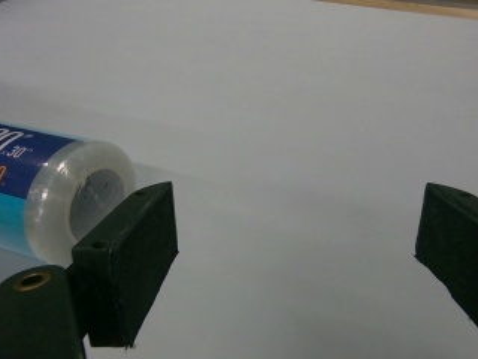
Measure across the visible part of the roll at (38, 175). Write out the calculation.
Real span ~ 4.6 cm
Edges: (24, 253), (46, 134)
Apparent span = sqrt((46 - 24)**2 + (253 - 134)**2) = 121 px
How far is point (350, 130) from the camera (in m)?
0.223
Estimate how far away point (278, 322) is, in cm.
13.4
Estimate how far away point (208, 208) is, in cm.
17.6
